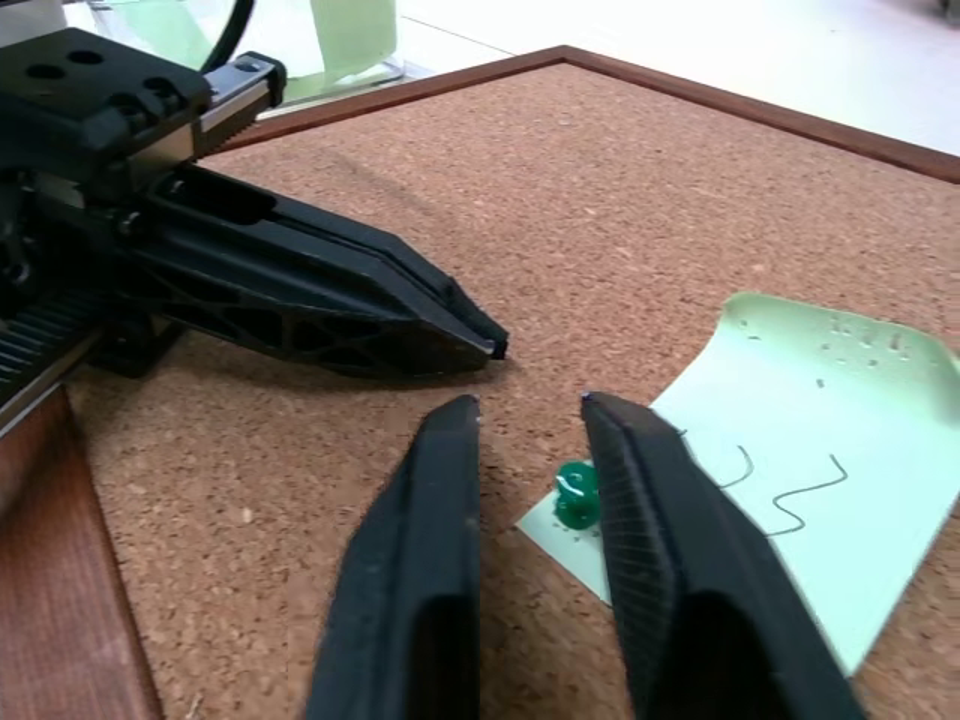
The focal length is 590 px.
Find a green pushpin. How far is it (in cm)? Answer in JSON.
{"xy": [576, 494], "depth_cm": 9.6}
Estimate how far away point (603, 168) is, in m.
0.207
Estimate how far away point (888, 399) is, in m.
0.119
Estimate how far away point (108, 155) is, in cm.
9.7
